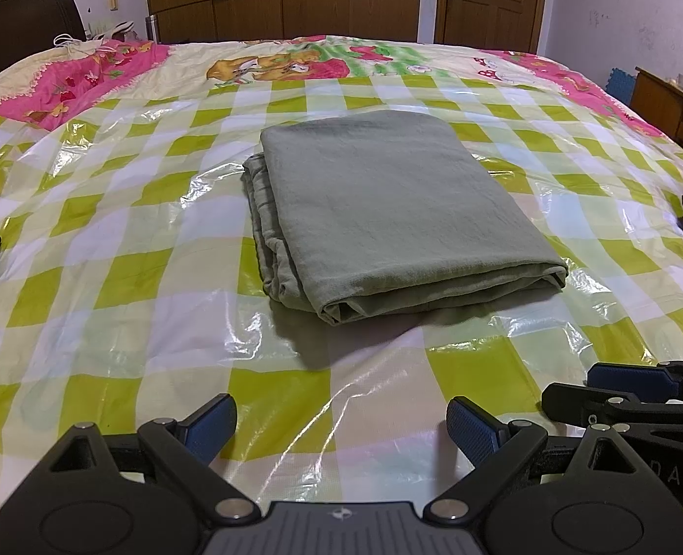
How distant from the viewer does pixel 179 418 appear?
0.555ft

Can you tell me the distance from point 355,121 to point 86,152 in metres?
0.41

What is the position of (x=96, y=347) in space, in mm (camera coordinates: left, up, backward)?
(160, -42, -198)

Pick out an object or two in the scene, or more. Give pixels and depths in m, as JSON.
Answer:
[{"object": "green pants", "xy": [387, 210], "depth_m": 0.246}, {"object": "checkered bedspread", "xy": [117, 279], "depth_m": 0.242}]

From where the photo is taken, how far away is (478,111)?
495 mm

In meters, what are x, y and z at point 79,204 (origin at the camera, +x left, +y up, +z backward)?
(0.285, 0.088, -0.321)

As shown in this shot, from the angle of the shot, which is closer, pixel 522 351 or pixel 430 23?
pixel 522 351

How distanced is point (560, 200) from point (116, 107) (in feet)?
2.23

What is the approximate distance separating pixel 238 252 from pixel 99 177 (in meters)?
0.26

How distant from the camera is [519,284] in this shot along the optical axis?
0.23 metres

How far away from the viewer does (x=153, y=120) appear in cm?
48.7

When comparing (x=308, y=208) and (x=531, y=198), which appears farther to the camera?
(x=531, y=198)

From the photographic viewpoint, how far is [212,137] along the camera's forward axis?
0.41m

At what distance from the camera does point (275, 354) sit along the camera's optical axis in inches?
7.90

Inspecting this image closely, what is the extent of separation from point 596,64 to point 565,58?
429 millimetres

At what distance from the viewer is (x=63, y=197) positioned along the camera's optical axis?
1.091 ft

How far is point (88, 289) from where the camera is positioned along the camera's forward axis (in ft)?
0.77

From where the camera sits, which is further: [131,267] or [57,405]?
[131,267]
